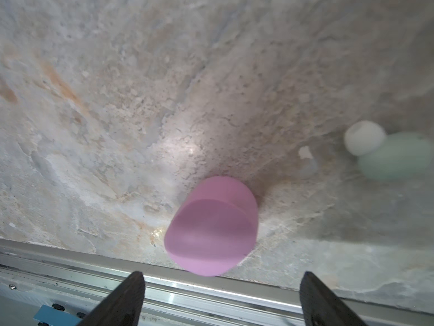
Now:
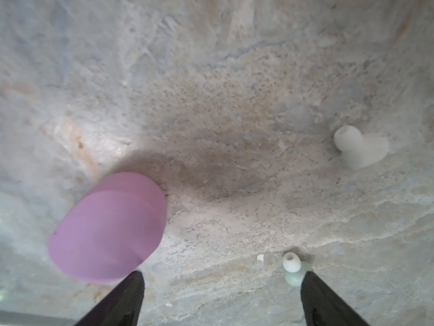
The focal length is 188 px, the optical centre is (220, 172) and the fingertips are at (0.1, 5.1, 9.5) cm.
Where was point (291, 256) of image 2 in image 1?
[358, 126]
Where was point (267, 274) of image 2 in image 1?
[332, 181]
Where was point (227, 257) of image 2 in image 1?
[253, 166]
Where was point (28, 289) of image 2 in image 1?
[109, 236]
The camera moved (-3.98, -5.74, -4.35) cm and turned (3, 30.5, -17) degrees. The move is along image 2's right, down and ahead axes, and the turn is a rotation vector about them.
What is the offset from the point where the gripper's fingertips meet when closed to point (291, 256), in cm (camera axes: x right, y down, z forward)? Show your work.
Match in image 1: (358, 126)
Lens distortion: small, but non-square pixels can throw off triangulation
Depth ≈ 13.7 cm
Right of the camera ≈ 5.2 cm
Down from the camera ≈ 5.7 cm
Offset = (right, down, depth) - fingertips = (5.2, 5.7, 13.7) - (0.1, 5.1, 9.5) = (5.1, 0.6, 4.2) cm
Between the fingers? no
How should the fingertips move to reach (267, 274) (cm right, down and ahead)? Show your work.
Match in image 1: (332, 181)
Lens distortion: small, but non-square pixels can throw off triangulation
Depth ≈ 14.8 cm
Right of the camera ≈ 3.7 cm
Down from the camera ≈ 7.5 cm
Offset = (right, down, depth) - fingertips = (3.7, 7.5, 14.8) - (0.1, 5.1, 9.5) = (3.6, 2.4, 5.3) cm
Between the fingers? no
